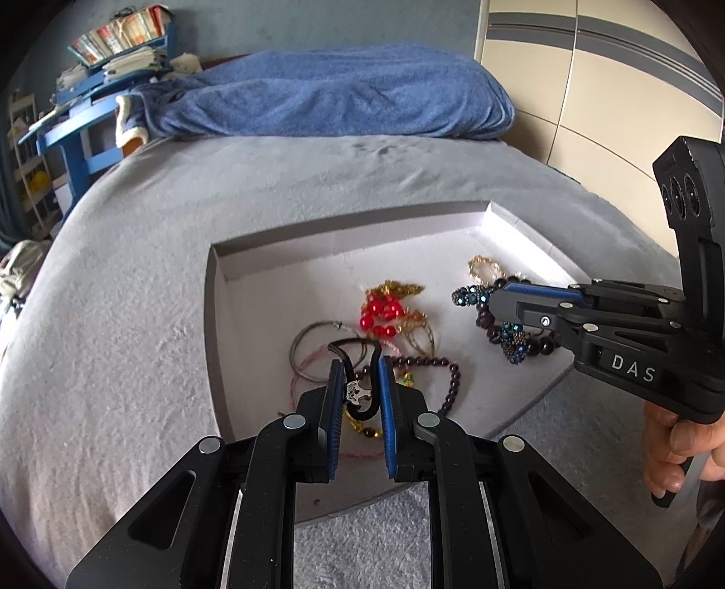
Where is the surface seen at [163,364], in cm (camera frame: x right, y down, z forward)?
(-13.1, 4.3, 14.6)

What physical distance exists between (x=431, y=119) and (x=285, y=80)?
0.486 m

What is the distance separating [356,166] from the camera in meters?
0.431

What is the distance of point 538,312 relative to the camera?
124mm

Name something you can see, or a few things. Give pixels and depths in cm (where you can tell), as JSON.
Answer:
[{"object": "blue beaded bracelet", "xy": [471, 297]}, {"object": "black cord bracelet", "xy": [358, 349]}, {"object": "shallow white tray", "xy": [272, 258], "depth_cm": 21.3}]

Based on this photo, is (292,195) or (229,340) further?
(292,195)

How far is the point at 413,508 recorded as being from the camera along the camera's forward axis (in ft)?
0.342

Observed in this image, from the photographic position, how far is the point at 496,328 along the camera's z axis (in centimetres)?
17.6

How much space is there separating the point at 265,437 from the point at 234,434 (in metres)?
0.043

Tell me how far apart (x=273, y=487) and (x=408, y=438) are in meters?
0.041

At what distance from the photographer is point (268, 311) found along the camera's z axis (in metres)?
0.186

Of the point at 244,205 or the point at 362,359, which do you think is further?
the point at 244,205

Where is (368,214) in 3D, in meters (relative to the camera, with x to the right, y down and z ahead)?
(0.005, -0.072, 0.230)

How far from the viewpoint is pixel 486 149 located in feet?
2.416

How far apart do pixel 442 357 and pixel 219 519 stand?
15.1cm

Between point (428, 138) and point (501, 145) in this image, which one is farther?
point (501, 145)

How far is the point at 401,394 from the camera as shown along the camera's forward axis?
92 millimetres

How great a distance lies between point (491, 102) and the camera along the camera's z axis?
0.718 m
